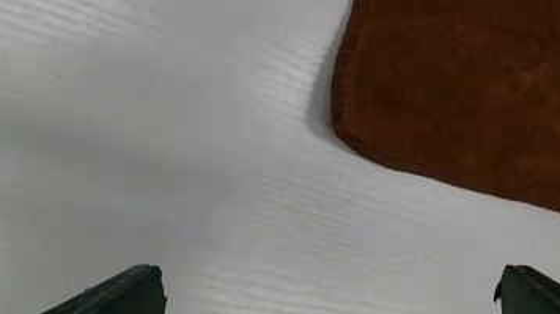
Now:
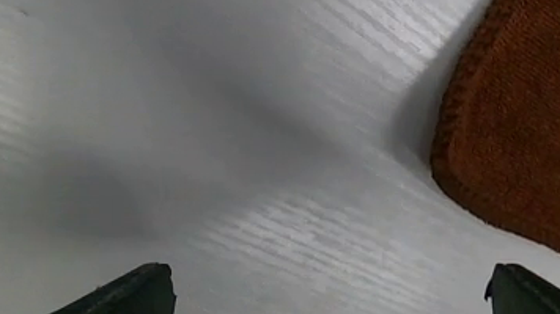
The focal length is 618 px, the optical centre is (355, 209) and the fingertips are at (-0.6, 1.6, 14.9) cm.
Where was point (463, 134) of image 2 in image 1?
[352, 107]
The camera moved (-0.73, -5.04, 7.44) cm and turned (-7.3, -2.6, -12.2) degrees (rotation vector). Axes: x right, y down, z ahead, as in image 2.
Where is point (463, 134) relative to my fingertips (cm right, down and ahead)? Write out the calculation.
Same point in image 1: (352, 107)
Lens distortion: small
Corrected for the turn = (352, 107) rotated by (7.3, 2.6, 12.2) degrees = (411, 29)
Disparity in y = 29 - 134 = -105 px
Pixels from centre = 29 - 209 = -180 px
Depth = (focal length * move down - pixels from centre * move ahead) / disparity = (618 * (-5.04) - (-180) * 7.44) / (-105) = (-3114.72 - (-1339.2)) / (-105) = -1775.52 / (-105) = 16.9 cm
Right of the camera = (x - centre x) * depth / focal length = (463 - 355) * 16.9 / 618 = 3.0 cm
Down from the camera = (y - centre y) * depth / focal length = (134 - 209) * 16.9 / 618 = -2.1 cm
Offset = (right, down, depth) - fingertips = (3.0, -2.1, 16.9) - (-0.6, 1.6, 14.9) = (3.6, -3.7, 2.0) cm
Between the fingers? no
